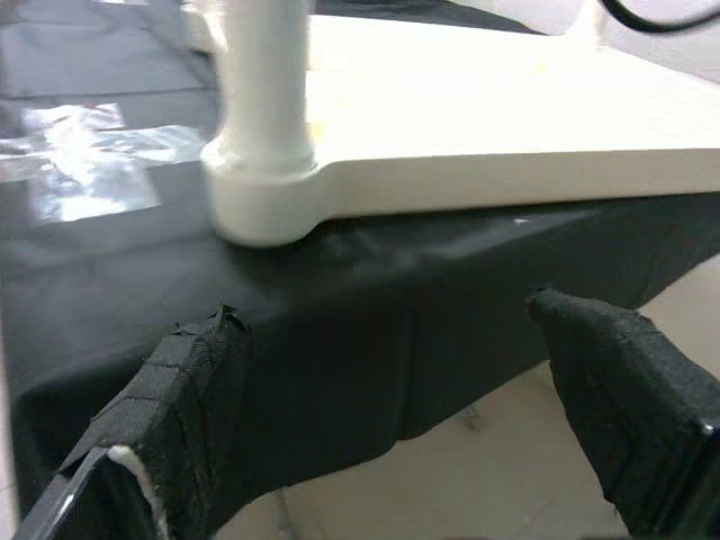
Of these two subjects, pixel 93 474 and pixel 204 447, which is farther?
pixel 204 447

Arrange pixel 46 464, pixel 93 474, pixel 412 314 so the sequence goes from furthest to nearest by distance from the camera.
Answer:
pixel 412 314, pixel 46 464, pixel 93 474

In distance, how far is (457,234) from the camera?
23.1 centimetres

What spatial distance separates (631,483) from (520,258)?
17.4 centimetres

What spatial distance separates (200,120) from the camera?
304mm

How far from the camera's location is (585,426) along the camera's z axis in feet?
0.268

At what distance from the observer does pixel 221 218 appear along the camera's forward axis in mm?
205

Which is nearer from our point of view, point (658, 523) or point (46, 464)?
point (658, 523)

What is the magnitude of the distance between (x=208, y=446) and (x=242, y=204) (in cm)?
13.0

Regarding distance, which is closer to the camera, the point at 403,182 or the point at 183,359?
the point at 183,359

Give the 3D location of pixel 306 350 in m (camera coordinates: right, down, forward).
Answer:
(-0.022, 0.033, 0.184)

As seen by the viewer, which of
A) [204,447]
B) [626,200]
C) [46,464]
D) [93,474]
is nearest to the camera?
[93,474]

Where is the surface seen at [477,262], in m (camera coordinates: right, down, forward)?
(0.056, -0.003, 0.218)

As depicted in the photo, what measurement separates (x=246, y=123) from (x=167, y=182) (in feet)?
0.287

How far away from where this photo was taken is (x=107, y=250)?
0.643 ft

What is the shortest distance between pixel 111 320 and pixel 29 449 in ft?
0.153

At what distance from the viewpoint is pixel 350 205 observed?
0.734ft

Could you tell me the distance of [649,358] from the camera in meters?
0.069

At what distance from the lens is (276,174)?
189mm

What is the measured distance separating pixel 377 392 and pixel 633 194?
20.8cm

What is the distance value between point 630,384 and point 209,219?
19.4 cm

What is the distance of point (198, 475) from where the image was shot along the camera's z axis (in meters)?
0.075

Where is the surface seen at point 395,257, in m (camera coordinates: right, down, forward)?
(0.016, -0.005, 0.210)
